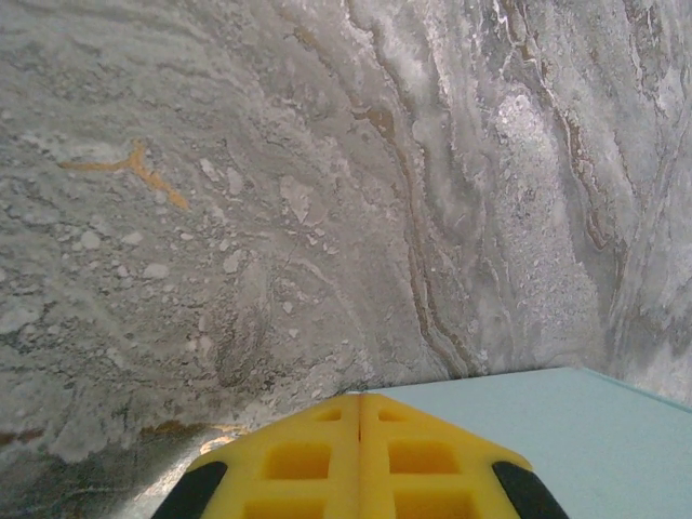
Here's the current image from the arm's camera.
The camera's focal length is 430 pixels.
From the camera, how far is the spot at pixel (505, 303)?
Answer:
169 mm
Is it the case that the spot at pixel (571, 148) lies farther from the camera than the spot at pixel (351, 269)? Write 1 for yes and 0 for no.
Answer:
1
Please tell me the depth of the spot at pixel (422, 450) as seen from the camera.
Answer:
71 mm
